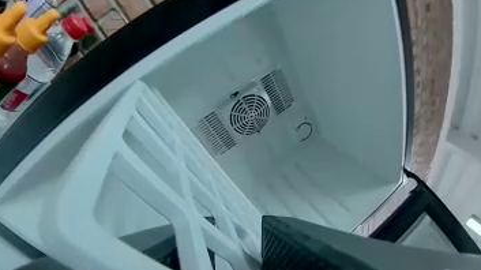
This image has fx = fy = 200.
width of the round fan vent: 8 centimetres.
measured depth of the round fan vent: 38 centimetres.
